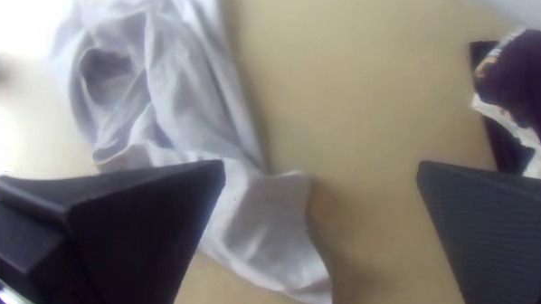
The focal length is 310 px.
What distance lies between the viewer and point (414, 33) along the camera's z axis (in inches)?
15.46

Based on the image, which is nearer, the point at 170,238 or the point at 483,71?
the point at 170,238

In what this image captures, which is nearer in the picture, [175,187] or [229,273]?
[175,187]

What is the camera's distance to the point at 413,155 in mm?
336

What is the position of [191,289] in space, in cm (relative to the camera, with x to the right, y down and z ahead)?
(-8.6, 14.5, 29.7)

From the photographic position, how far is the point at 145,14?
1.299ft

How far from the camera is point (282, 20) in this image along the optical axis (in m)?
0.403

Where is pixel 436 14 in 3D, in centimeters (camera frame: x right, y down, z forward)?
(26.0, -21.1, 40.5)

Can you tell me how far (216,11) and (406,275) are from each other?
1.351ft

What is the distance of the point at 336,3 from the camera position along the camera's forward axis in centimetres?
41.3

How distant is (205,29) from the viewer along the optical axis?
0.398m

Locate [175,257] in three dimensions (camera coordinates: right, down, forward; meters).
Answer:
(-0.028, 0.031, 0.085)

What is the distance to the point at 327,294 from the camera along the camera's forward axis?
0.282 m

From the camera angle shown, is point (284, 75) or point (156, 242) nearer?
point (156, 242)

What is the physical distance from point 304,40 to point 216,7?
0.136 m

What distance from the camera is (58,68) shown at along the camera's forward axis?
1.204 ft

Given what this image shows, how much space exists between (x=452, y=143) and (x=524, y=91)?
11.8 centimetres

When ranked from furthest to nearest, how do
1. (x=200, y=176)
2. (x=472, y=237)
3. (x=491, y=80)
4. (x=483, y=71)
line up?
(x=483, y=71) → (x=491, y=80) → (x=200, y=176) → (x=472, y=237)

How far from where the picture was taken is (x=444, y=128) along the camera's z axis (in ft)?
1.129

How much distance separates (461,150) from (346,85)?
6.69 inches

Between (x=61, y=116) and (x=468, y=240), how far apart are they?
1.511 feet

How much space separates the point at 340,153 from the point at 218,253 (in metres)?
0.170

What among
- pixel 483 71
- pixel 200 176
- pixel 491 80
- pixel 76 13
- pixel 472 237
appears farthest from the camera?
pixel 76 13
